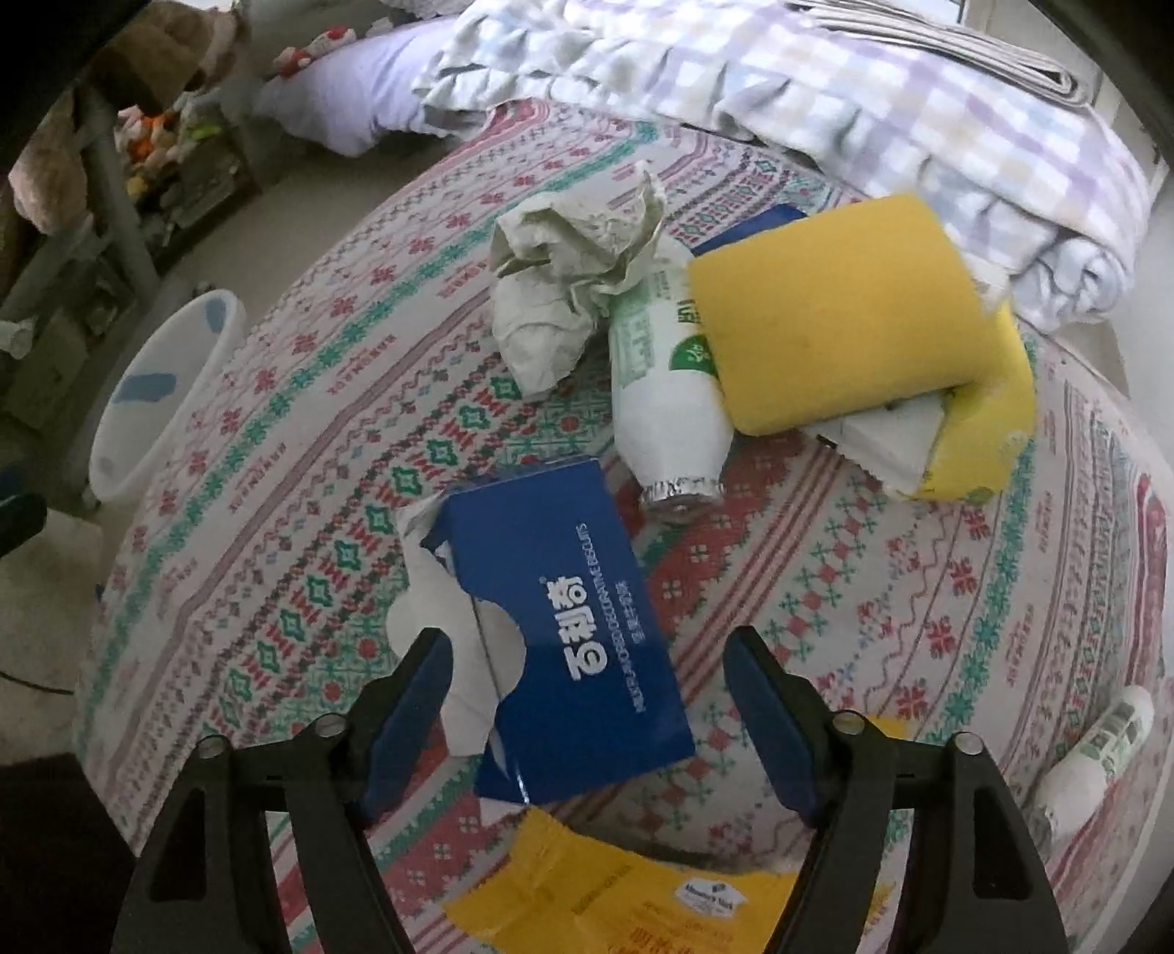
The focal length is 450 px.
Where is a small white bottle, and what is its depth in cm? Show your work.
Pixel: (674, 432)
Edge pixels: (612, 393), (715, 368)
Apparent size = sqrt((715 - 612)^2 + (393 - 368)^2) = 106 px
Physical size ≈ 3.2 cm
Distance from the camera = focal length * physical size / apparent size = 450 * 3.2 / 106 = 13.6 cm
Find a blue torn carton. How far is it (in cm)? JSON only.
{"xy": [536, 541], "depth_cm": 12.5}
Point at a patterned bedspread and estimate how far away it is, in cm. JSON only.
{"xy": [258, 574], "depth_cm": 14.4}
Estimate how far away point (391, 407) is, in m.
0.168
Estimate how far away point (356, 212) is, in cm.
75.2
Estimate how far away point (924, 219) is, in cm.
8.2
